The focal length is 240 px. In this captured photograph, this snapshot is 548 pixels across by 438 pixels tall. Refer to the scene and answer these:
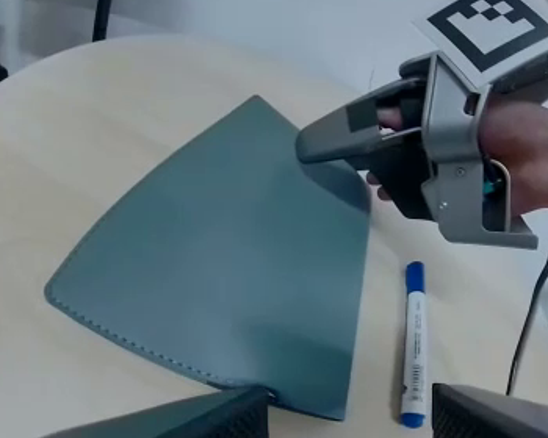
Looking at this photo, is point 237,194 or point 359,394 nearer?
point 359,394

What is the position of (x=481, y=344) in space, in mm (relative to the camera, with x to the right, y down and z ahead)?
(200, 121, 150)

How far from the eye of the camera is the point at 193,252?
0.135 m

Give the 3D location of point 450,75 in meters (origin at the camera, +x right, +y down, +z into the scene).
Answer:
(0.082, -0.081, 0.096)

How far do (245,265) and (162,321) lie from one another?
0.173ft

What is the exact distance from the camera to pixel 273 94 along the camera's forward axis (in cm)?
37.3

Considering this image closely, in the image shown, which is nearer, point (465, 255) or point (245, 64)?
point (465, 255)

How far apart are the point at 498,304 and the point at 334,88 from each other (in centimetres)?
59.0

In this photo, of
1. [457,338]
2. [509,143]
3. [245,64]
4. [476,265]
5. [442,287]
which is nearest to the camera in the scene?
[509,143]

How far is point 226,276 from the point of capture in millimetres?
131

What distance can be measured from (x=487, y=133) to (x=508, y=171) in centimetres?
2.5

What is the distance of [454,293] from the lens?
189 mm

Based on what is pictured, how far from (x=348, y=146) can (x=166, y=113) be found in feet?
0.620

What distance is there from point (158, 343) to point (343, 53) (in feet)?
2.818

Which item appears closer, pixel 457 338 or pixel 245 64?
pixel 457 338

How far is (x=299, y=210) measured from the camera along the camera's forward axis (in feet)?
0.590

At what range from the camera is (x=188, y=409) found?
0.189 feet

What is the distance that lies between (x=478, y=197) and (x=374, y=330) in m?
0.109

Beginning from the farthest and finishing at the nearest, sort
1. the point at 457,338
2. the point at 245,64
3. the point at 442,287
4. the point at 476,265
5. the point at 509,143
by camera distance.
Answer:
the point at 245,64 > the point at 476,265 > the point at 442,287 > the point at 457,338 > the point at 509,143

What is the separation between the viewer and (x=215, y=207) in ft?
0.523

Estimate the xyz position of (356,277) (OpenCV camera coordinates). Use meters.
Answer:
(0.057, 0.041, 0.158)

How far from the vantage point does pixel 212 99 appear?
0.296 metres

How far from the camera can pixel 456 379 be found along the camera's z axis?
0.120 meters
